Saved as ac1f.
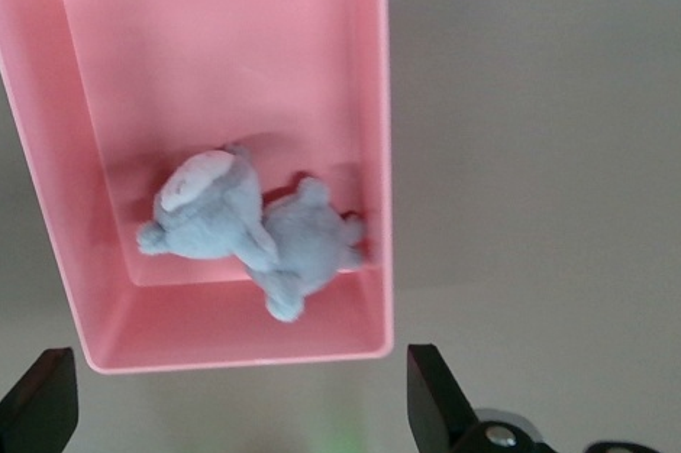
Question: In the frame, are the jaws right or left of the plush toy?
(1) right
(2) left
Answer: 1

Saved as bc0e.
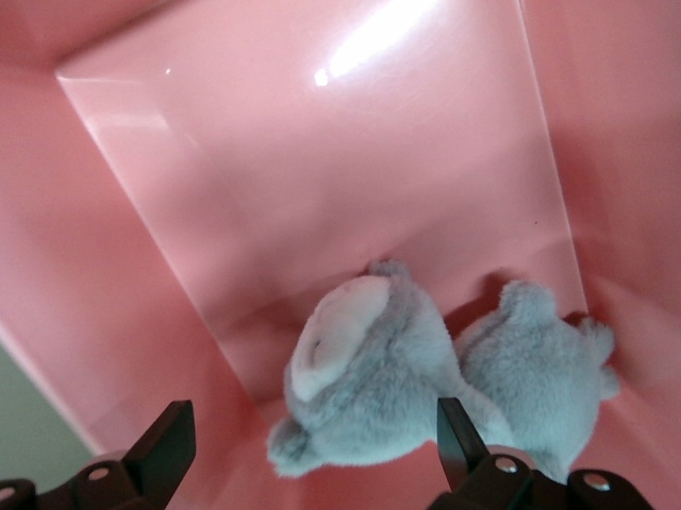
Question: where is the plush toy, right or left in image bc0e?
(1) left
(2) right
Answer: 2

